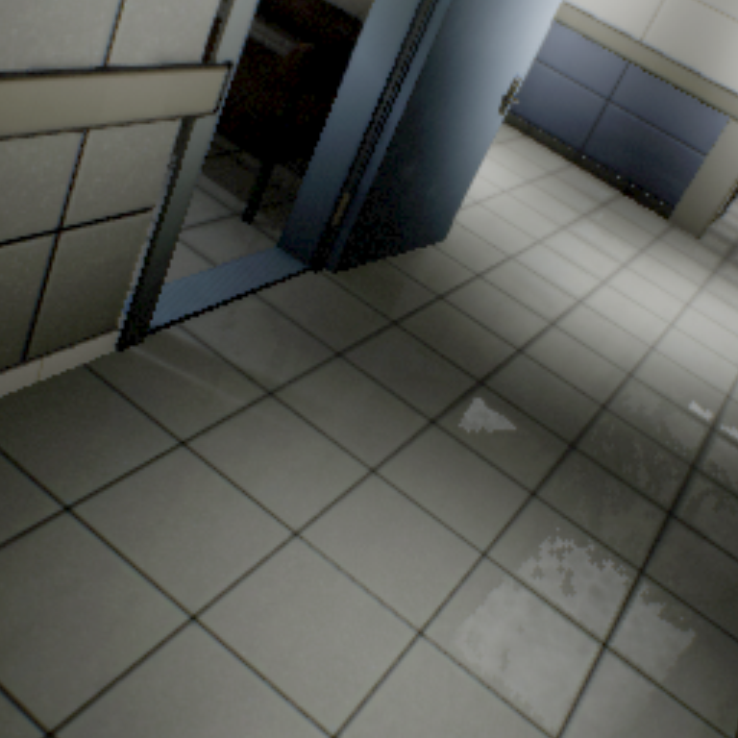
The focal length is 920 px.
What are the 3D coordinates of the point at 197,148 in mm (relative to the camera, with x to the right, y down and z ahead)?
(-562, -740, 3034)

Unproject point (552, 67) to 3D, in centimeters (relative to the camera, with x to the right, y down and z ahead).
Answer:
(157, -260, 765)

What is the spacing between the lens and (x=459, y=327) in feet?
15.1

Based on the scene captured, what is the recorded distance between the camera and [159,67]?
261 cm

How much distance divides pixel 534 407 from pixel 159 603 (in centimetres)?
216

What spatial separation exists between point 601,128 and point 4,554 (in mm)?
6376

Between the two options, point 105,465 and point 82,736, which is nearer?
point 82,736

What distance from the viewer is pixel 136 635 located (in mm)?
2521

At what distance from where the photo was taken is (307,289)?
431cm

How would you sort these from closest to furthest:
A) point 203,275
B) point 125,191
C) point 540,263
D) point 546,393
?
point 125,191 → point 203,275 → point 546,393 → point 540,263

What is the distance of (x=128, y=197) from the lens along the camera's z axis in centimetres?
295

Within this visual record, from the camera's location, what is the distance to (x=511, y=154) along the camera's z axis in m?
7.34

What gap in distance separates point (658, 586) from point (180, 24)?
263 cm

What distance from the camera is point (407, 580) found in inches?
120

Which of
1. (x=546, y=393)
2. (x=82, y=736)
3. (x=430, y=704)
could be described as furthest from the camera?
(x=546, y=393)

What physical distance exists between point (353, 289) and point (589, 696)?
2222 mm

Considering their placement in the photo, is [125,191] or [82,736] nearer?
[82,736]

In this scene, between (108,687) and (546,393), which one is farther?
(546,393)

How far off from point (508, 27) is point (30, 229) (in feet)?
8.51

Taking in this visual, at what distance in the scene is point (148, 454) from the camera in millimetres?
3067

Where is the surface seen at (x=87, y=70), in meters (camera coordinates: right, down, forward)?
(-0.73, -0.79, 2.40)

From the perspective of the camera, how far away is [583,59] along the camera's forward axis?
750cm

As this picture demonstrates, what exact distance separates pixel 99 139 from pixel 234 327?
4.22 ft
